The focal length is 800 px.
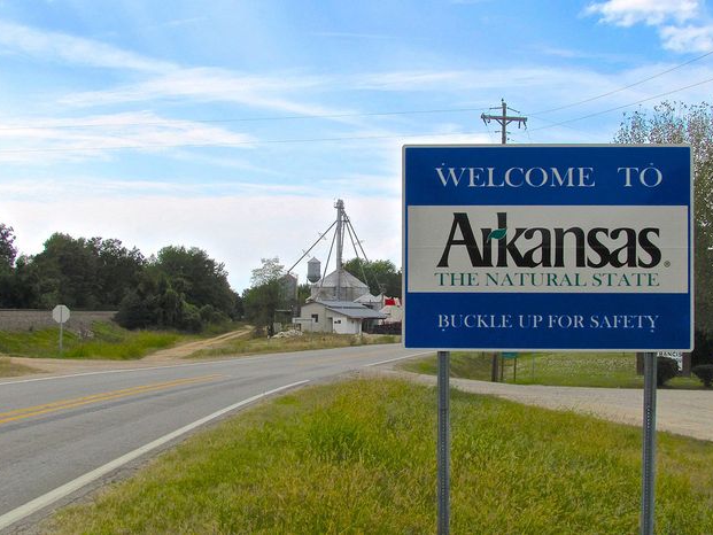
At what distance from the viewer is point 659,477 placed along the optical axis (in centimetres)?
742

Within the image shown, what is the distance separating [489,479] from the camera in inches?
249

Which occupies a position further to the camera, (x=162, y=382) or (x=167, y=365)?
(x=167, y=365)

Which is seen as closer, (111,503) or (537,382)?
(111,503)

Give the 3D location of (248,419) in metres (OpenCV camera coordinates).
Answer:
(-1.65, 2.33, 12.35)

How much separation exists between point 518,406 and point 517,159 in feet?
38.2

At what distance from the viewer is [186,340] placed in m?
69.7

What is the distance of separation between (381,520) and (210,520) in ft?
4.08

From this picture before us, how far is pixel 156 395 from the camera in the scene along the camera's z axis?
17.1 metres

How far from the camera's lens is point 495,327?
13.8 feet

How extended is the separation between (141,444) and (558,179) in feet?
24.9

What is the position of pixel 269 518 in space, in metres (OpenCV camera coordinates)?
(-0.57, 1.63, 5.23)

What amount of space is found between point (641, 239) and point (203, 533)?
3.28m

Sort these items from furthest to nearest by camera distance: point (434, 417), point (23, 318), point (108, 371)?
point (23, 318) > point (108, 371) > point (434, 417)

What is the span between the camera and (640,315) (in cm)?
418

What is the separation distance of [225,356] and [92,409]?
27.1 m

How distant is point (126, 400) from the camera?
1588cm

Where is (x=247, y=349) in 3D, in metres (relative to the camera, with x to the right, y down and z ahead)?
(-6.36, 4.80, 47.07)

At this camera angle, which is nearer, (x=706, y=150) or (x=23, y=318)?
(x=706, y=150)

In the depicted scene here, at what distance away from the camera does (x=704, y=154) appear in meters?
39.0

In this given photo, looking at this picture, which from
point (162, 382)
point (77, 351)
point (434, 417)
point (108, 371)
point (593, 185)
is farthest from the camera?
point (77, 351)

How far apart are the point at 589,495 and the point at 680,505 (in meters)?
0.76

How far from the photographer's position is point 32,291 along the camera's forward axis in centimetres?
7896
